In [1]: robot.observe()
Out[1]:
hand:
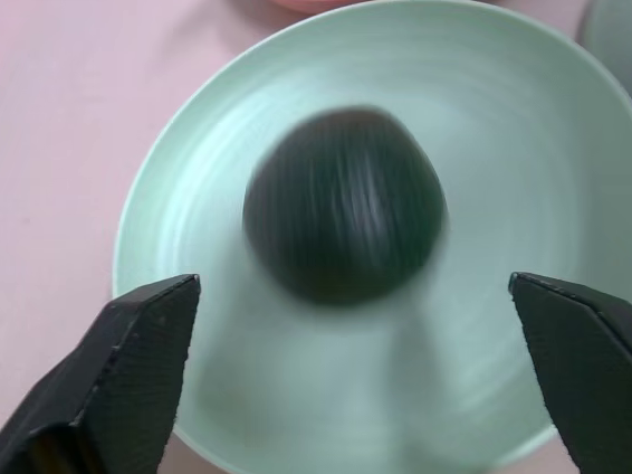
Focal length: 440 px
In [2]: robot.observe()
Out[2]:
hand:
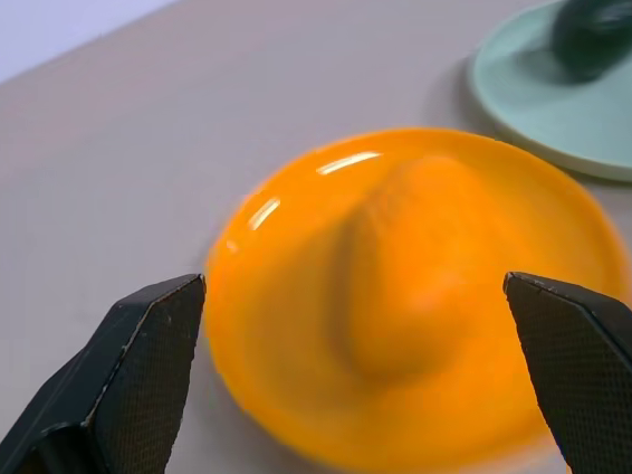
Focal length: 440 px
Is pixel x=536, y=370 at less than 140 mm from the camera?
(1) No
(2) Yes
(2)
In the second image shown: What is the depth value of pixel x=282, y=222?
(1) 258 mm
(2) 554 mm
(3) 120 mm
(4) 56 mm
(1)
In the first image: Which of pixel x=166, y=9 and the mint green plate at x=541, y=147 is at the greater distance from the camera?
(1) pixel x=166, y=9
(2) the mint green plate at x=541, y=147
(1)
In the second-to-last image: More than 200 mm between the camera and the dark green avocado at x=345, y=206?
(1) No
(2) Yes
(1)
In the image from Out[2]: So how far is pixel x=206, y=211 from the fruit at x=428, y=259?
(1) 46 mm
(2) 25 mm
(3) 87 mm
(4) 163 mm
(4)
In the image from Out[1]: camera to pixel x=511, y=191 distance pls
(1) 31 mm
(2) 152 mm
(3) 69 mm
(2)
